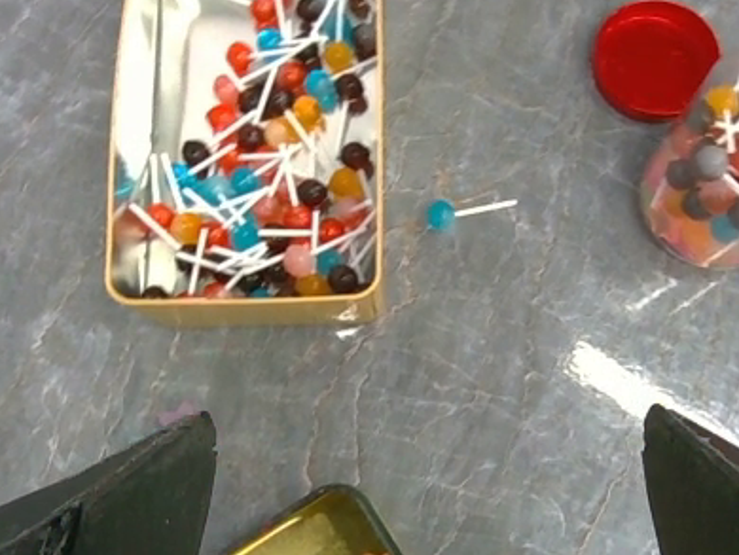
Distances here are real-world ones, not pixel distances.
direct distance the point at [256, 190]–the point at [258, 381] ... 9.2 cm
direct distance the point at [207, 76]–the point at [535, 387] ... 22.6 cm
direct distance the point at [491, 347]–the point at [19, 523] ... 27.8 cm
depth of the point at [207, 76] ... 39.3 cm
